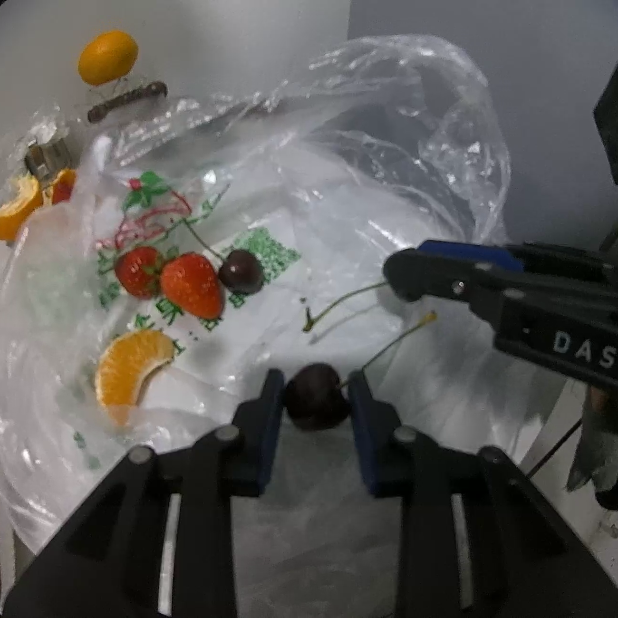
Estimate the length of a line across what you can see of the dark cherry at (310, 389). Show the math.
Real size ≈ 2.6 cm
Edges: (302, 368), (325, 429)
Apparent size = √((325 - 302)² + (429 - 368)²) = 65 px
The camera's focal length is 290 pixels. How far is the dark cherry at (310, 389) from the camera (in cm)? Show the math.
Depth = focal length · real size / apparent size = 290 · 2.6 / 65 = 11.6 cm
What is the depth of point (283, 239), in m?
0.206
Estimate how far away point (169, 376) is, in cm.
13.9
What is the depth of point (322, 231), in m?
0.207
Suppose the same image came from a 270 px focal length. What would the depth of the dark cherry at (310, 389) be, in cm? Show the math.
Depth = focal length · real size / apparent size = 270 · 2.6 / 65 = 10.8 cm
